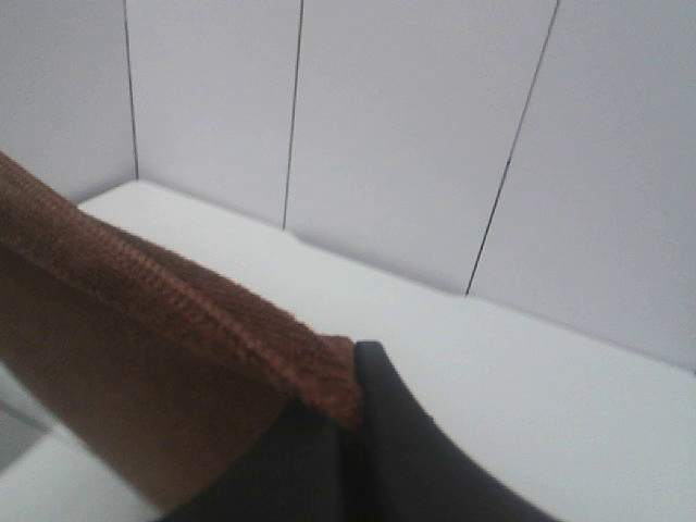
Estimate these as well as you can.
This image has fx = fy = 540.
<question>What depth would a depth sensor at the camera report for the point at x=446, y=375, in inches? A rough figure will do. Format: JSON</question>
<answer>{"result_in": 26}</answer>
<question>Guess how far the point at x=201, y=135 is from the lens. Measure in inches. A rough figure will do. Format: JSON</question>
<answer>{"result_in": 35}</answer>
<question>From the point at x=201, y=135, how far is the point at x=410, y=467, in inches? A rough figure will do. Format: JSON</question>
<answer>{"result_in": 35}</answer>
<question>Where along the depth axis is the point at x=408, y=361, counting from the camera, in inches? A rough figure will do. Format: JSON</question>
<answer>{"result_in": 26}</answer>
<question>How far is the point at x=273, y=157 from me, looking through this camera, in inches? A rough figure will do. Format: JSON</question>
<answer>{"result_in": 33}</answer>
<question>What's the depth to the point at x=410, y=467, in inches? A rough figure will do. Format: JSON</question>
<answer>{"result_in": 3}</answer>
<question>What is the distance between the camera and the point at x=377, y=134, in inches? A rough figure will do. Format: JSON</question>
<answer>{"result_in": 29}</answer>
<question>Not the pixel distance, the real one: how far is the point at x=273, y=157 from the point at x=446, y=375, in inches? A rough figure will do. Format: JSON</question>
<answer>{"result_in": 17}</answer>
